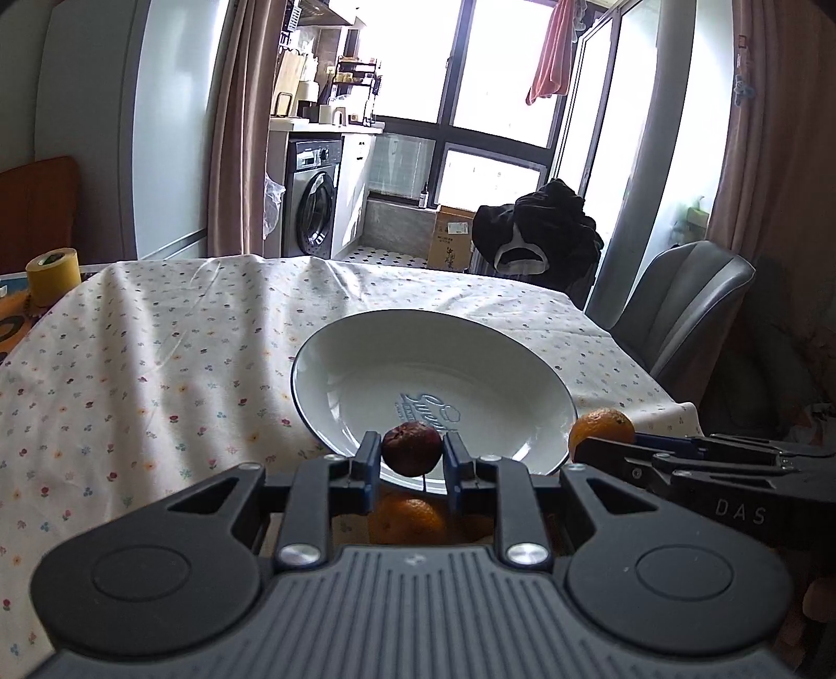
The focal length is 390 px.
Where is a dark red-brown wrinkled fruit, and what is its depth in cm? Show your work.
Pixel: (411, 447)
Edges: (399, 475), (423, 422)
Size in pixels = sqrt((423 - 399)^2 + (475 - 422)^2) = 58 px
True size: about 2.0 cm
Distance from the camera = focal length * true size / size in pixels = 390 * 2.0 / 58 = 13.4 cm
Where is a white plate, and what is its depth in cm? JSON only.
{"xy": [418, 355], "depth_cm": 33.4}
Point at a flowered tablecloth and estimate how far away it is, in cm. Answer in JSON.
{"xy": [157, 366], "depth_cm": 27.1}
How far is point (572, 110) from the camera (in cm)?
200.9
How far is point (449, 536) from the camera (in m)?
0.177
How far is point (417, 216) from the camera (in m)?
2.628
